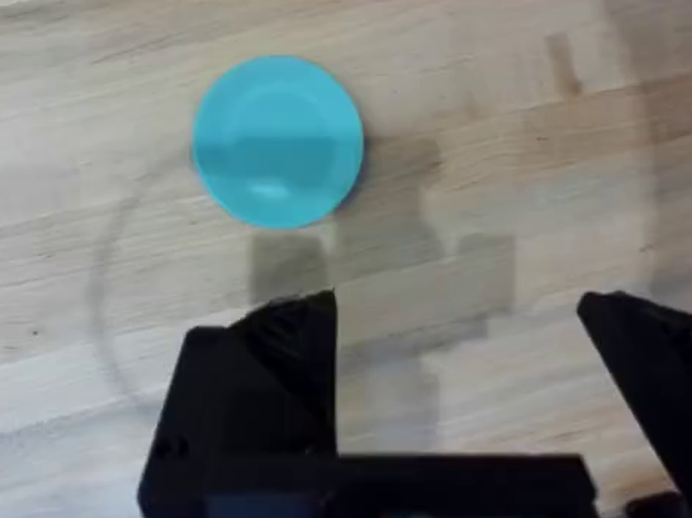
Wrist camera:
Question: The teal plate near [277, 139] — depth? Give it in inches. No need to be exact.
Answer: 15

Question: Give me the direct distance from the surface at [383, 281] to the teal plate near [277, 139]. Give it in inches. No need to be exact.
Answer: 5

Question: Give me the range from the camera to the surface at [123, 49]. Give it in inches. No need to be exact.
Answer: 14

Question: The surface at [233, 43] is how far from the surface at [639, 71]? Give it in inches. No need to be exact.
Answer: 11

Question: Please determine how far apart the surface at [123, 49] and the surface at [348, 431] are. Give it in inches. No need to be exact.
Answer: 12

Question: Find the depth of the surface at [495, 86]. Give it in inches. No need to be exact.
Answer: 15

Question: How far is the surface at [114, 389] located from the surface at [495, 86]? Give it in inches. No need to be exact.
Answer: 14

